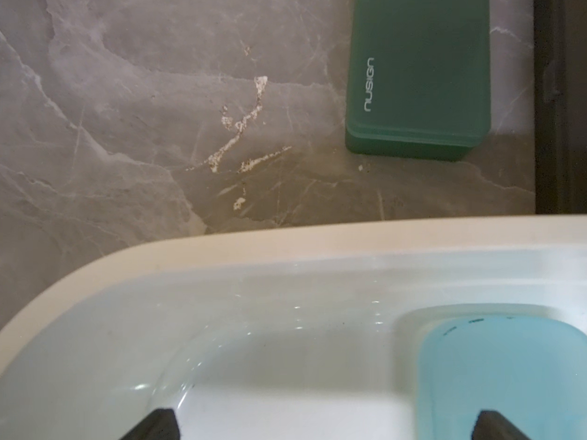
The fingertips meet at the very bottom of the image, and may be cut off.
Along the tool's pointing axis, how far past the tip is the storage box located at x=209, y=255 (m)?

Roughly 0.01m

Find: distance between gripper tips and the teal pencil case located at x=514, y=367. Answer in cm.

Roughly 9cm

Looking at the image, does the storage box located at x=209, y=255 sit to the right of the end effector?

No

